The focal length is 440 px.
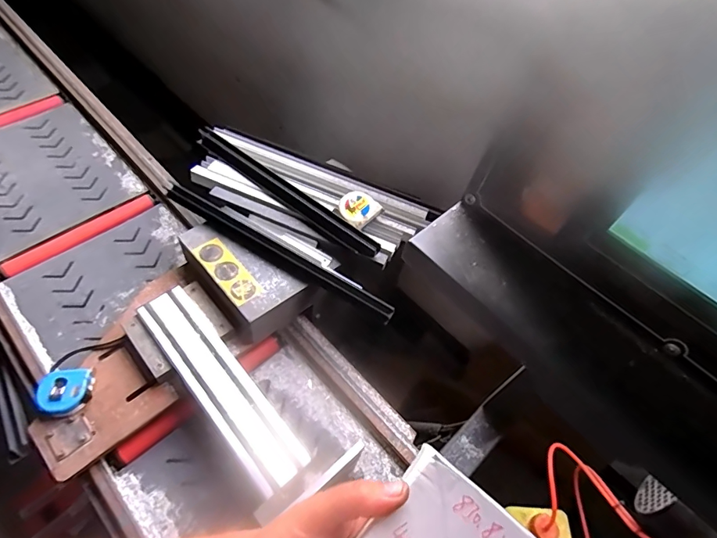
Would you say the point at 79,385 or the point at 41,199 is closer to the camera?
the point at 79,385

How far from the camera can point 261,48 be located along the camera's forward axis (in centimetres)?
186.3

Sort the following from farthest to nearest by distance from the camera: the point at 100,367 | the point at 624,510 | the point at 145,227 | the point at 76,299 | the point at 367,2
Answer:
the point at 367,2 > the point at 145,227 > the point at 76,299 > the point at 100,367 > the point at 624,510

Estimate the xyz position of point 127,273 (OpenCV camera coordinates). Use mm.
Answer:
(-444, 8, 855)

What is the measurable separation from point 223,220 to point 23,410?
16.45 inches

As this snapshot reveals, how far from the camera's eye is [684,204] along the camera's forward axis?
0.886ft

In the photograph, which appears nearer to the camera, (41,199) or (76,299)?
(76,299)

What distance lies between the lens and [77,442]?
0.640 m

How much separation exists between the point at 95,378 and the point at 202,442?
0.196m

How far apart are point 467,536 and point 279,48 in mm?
1950

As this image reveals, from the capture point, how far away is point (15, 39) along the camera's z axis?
1.225 meters

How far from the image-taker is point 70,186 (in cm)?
96.3

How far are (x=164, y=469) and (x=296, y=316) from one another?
31.3 cm

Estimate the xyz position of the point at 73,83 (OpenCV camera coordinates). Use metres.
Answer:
(-0.729, -0.475, 1.137)

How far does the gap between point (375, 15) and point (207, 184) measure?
50.05 inches

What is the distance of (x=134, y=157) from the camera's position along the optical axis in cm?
101.4

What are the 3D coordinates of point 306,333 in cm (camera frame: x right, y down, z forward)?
(-9.7, 11.9, 82.2)

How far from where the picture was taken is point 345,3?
1.699 meters

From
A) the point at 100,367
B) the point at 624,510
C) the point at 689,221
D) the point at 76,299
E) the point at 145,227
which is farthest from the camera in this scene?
the point at 145,227

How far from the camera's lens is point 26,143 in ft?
3.342

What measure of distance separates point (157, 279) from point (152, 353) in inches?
7.18

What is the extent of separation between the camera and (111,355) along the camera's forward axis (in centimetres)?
71.3

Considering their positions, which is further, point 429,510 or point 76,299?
point 76,299
